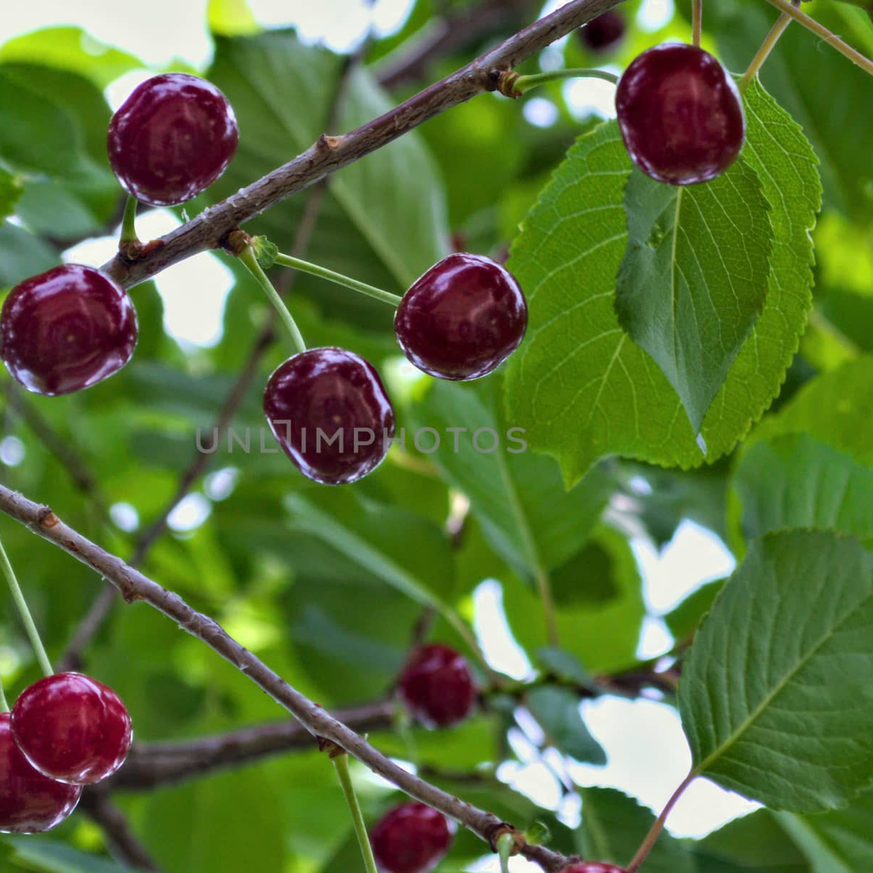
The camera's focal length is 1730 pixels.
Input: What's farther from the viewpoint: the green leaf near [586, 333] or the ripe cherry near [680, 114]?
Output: the green leaf
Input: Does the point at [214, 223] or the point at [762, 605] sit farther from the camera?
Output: the point at [762, 605]
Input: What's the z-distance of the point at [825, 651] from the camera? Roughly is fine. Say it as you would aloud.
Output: twenty-nine centimetres
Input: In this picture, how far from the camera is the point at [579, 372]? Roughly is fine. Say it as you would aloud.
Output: twenty-nine centimetres
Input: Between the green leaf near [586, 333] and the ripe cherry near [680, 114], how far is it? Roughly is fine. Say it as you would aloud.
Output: six centimetres
